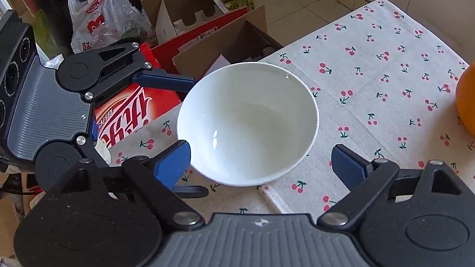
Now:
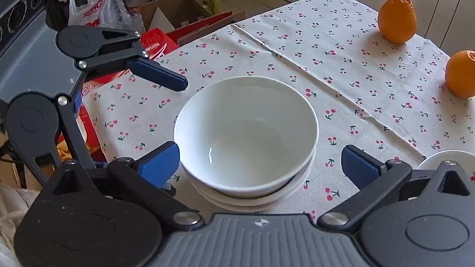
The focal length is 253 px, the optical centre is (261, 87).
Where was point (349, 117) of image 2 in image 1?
out of view
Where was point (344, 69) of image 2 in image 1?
hidden
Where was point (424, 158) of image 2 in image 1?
out of view
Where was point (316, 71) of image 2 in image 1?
hidden
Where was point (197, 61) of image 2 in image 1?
hidden
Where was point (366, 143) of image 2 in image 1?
out of view
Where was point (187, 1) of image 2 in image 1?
out of view
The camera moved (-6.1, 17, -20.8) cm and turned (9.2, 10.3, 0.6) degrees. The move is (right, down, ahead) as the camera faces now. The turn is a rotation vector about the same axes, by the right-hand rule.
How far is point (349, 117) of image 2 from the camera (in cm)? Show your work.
In image 1: out of view, so can't triangulate
Depth by eye ≈ 31.4 cm
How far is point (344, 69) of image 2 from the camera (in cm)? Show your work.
In image 1: hidden, so can't triangulate
Depth by eye ≈ 38.2 cm
